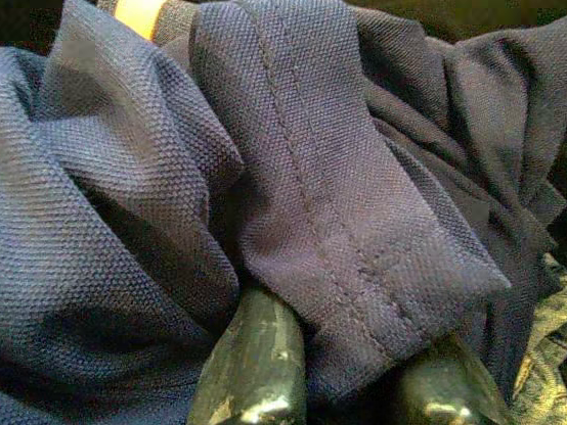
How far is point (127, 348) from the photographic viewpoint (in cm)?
7.5

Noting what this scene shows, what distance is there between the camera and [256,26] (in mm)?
74

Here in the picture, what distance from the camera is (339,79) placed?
0.264 feet

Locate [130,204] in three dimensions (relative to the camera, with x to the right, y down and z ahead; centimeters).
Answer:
(-2.4, -0.1, 6.5)

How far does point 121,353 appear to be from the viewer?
0.246 ft

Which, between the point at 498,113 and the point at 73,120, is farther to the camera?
the point at 498,113

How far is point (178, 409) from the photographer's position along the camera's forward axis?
0.260 ft

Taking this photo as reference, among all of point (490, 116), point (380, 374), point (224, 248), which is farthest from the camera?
point (490, 116)

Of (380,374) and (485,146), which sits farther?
(485,146)

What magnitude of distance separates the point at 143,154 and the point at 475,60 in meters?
0.094

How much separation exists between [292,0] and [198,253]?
0.162 ft

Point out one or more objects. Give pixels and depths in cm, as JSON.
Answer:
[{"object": "navy garment", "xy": [302, 181], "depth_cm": 7.4}]

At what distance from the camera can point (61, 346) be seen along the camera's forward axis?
0.218 ft

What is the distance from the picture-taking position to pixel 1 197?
2.53 inches

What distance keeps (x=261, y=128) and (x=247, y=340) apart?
0.036 m

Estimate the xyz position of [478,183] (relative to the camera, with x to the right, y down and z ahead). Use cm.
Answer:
(5.0, -0.7, 10.5)

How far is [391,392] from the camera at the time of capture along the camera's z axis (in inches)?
2.48
